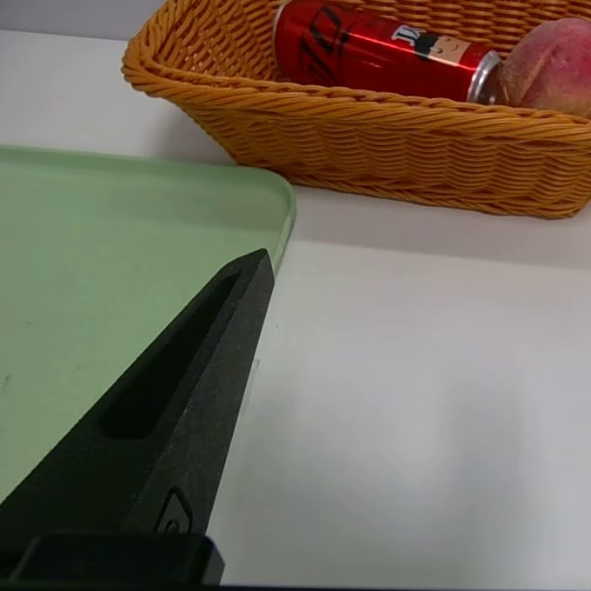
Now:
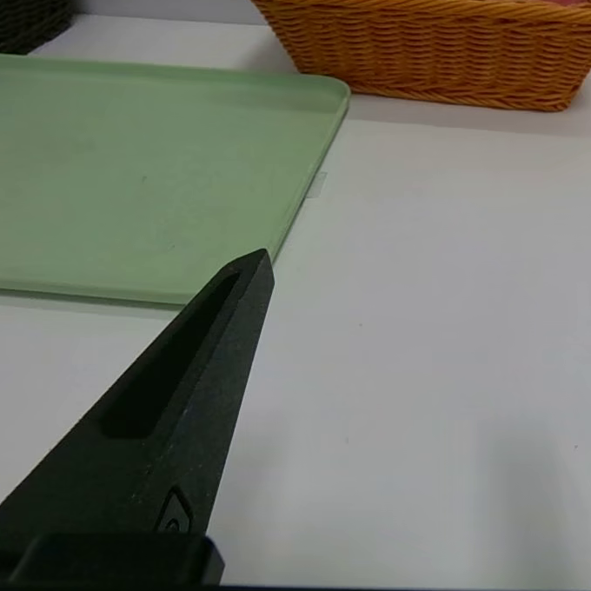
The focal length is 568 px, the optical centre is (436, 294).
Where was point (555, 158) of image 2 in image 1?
[564, 316]
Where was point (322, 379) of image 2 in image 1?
out of view
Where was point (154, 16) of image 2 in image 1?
[55, 34]
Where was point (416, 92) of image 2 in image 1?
[385, 190]
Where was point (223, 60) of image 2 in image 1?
[139, 121]
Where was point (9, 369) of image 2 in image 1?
out of view
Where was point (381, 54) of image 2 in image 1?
[335, 153]
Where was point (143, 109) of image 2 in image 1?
[23, 229]
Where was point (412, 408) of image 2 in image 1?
out of view
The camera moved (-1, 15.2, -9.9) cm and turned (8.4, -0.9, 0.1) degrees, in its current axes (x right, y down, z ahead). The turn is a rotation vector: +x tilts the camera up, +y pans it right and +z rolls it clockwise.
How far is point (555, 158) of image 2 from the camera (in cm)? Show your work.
Match in image 1: (564, 316)
Lens distortion: small
Corrected for the turn = (564, 316) rotated by (-8.4, 0.9, -0.1) degrees = (576, 400)
Shift in y = 400 − 158 = 242 px
Pixels from centre = 400 − 294 = 106 px
Depth = (focal length × move down − pixels from centre × move ahead) ÷ shift = (568 × 15.2 − 106 × (-9.9)) ÷ 242 = (8633.6 − (-1049.4)) ÷ 242 = 9683 ÷ 242 = 40.0 cm
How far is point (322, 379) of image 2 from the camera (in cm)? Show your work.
Match in image 1: out of view, so can't triangulate
Depth by eye ≈ 23.7 cm
